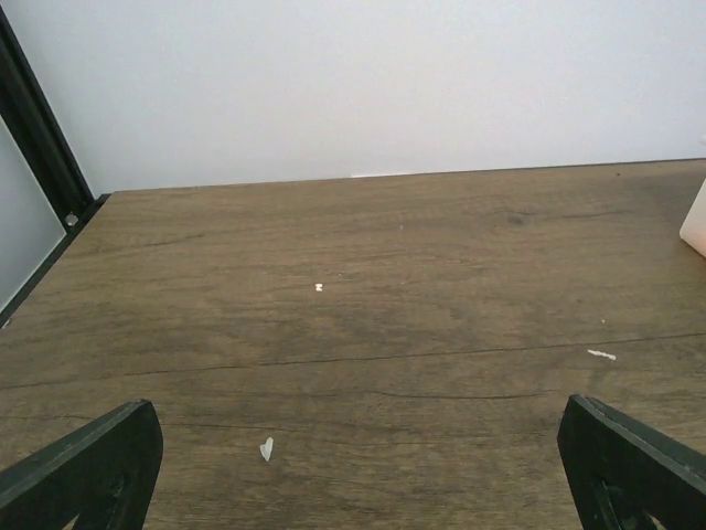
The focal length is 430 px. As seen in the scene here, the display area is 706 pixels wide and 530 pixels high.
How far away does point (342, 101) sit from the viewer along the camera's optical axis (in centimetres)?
41.9

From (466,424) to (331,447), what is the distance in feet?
0.228

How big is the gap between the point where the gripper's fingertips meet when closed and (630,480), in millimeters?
51

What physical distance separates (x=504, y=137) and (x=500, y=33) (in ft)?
0.330

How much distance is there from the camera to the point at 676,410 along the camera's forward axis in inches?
8.69

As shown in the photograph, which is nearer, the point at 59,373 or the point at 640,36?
the point at 59,373

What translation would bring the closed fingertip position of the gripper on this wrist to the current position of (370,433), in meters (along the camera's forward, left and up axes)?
(0.124, -0.006, -0.049)

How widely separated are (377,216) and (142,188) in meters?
0.271

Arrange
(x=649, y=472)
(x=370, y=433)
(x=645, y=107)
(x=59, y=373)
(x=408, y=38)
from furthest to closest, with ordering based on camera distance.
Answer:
(x=645, y=107)
(x=408, y=38)
(x=59, y=373)
(x=370, y=433)
(x=649, y=472)

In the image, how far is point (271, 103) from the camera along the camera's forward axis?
418 mm

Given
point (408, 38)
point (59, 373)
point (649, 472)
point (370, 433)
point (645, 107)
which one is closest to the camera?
point (649, 472)

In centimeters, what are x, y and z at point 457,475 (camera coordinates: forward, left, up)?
(20.0, -4.7, -9.6)

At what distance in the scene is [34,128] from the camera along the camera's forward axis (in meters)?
0.396

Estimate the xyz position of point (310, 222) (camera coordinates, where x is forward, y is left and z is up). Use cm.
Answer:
(37.9, 4.1, 4.0)

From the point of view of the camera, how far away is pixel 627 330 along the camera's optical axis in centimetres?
26.4

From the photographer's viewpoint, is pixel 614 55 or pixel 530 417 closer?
pixel 530 417

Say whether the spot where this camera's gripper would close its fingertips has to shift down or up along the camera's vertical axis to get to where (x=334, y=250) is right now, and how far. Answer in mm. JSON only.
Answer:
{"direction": "up", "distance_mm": 50}

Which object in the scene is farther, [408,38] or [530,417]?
[408,38]

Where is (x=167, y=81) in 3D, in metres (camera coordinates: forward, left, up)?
(0.401, 0.178, 0.175)

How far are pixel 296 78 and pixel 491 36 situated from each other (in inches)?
7.17

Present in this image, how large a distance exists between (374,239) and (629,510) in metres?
0.286

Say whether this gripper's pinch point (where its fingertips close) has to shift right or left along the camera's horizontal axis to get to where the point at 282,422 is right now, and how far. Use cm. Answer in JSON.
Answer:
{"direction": "left", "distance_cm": 4.0}

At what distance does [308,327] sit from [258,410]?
0.210 ft

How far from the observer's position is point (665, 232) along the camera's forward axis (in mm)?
342

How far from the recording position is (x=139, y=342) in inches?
10.88

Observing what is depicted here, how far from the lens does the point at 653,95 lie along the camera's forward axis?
42.6 centimetres

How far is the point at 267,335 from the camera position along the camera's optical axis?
0.904 ft
